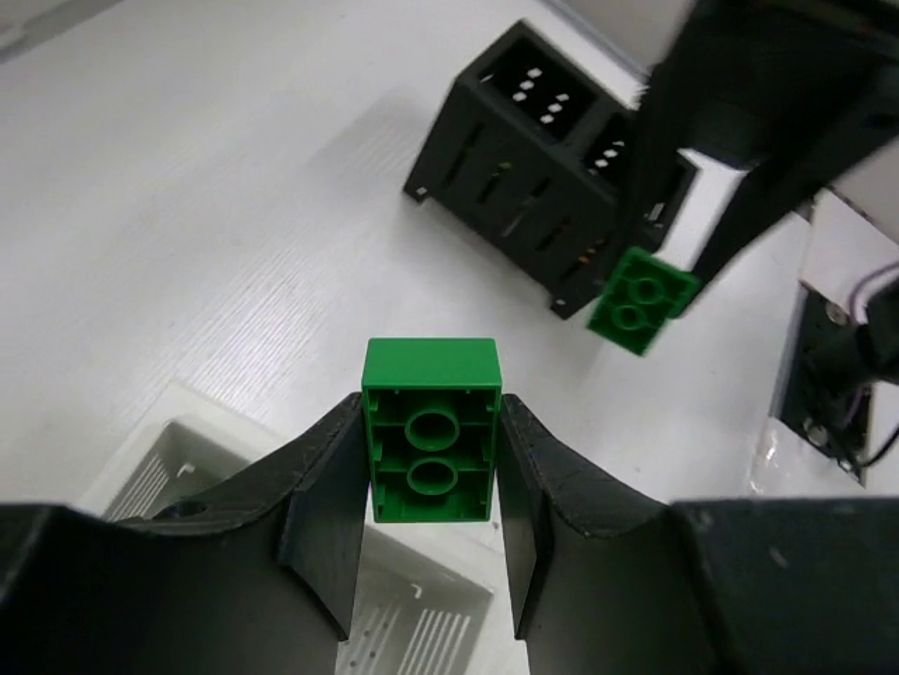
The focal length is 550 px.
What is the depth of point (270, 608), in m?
0.07
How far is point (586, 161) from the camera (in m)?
0.47
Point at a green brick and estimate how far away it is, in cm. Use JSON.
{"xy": [431, 390], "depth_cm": 13.6}
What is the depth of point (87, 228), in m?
0.38
